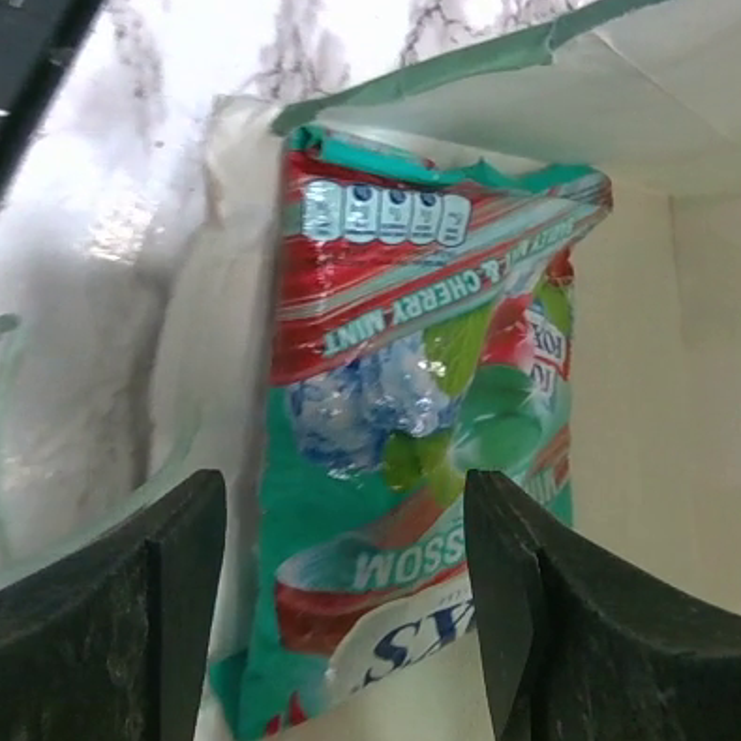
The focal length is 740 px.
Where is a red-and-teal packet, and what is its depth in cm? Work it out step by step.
Location: (423, 349)
Edges: (379, 680), (452, 169)
Size in the image = √((452 − 379)² + (680 − 169)²) = 516 px
Actual size ≈ 12.7 cm
Depth = focal length × actual size / size in the image = 740 × 12.7 / 516 = 18.2 cm
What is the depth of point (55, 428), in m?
0.172
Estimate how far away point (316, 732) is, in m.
0.206
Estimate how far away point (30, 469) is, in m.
0.168
